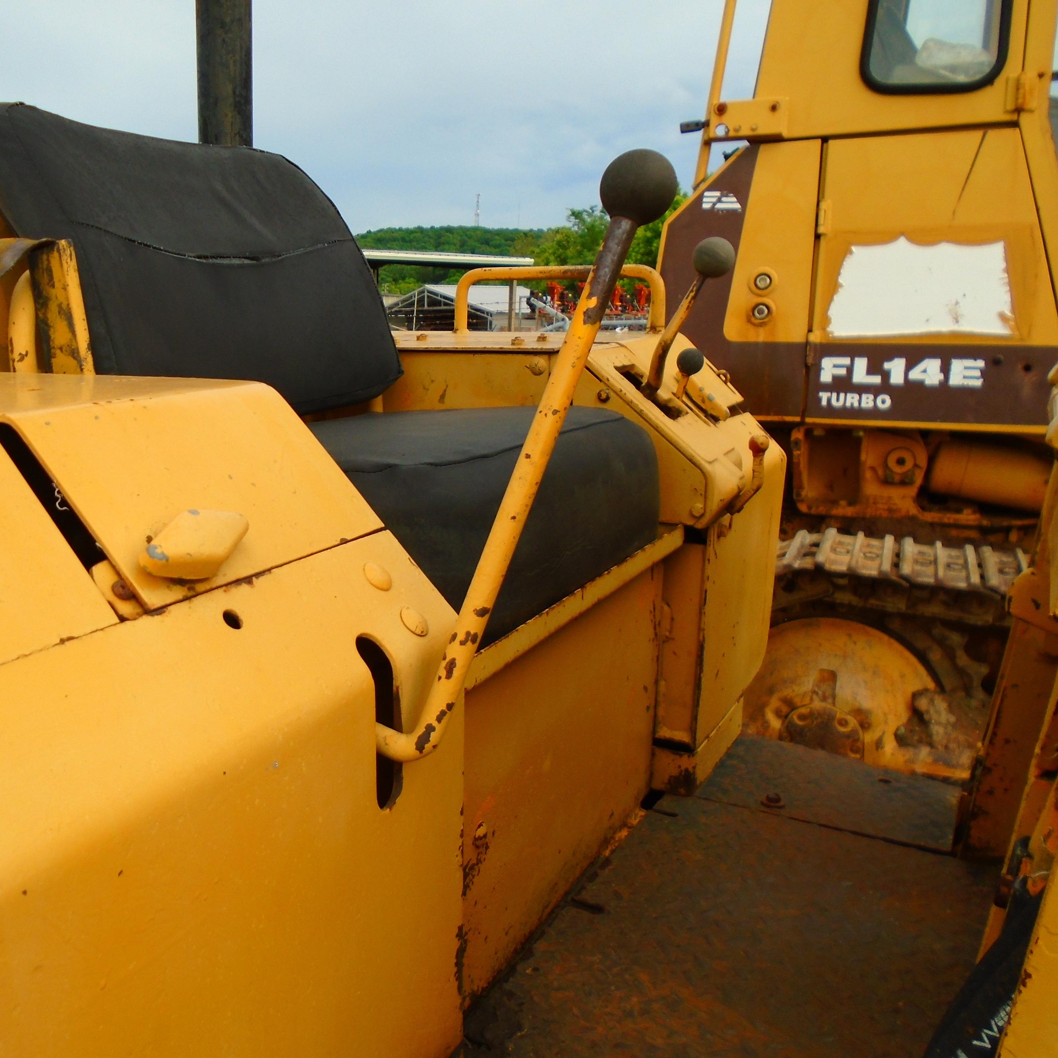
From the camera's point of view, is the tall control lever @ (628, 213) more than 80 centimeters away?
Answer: yep
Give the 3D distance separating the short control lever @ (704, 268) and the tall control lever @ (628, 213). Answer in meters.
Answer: 0.476 meters
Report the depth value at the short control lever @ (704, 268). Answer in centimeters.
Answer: 157.0 centimeters
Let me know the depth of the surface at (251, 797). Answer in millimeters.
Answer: 1042 millimeters
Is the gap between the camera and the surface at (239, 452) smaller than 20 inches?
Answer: nope
